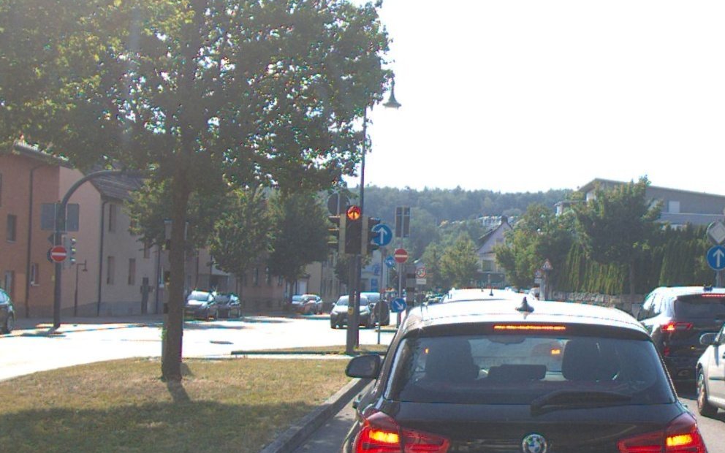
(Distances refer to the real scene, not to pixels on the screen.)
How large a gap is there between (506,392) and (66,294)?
59.8 meters

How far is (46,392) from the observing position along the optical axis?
1639cm

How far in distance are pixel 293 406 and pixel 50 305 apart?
45.2 m

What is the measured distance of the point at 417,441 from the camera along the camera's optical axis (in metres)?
4.94

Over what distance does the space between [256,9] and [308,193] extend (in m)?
3.00

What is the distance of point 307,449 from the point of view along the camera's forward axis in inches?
448

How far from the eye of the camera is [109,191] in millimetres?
63834

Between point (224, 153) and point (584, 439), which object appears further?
point (224, 153)

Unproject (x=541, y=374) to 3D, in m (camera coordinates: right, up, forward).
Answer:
(0.84, -0.66, 5.46)

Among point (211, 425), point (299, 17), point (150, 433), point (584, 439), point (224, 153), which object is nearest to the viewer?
point (584, 439)

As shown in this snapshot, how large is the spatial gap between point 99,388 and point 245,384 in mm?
2060

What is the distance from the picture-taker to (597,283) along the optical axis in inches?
2764

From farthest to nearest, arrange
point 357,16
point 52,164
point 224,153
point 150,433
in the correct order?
point 52,164 > point 357,16 > point 224,153 > point 150,433

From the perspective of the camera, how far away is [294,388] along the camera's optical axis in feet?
55.8

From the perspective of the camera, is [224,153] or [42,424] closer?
[42,424]

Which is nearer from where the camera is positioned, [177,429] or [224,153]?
[177,429]

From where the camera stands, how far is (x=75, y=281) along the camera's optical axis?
205ft

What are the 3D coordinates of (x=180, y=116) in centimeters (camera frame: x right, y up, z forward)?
(-261, 151, 1755)

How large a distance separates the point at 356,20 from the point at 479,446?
1353 cm

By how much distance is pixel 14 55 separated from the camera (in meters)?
6.81

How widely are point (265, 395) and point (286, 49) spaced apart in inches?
170

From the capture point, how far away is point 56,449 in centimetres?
1025

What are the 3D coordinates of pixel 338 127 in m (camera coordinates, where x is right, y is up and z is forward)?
(-0.37, 1.52, 19.26)
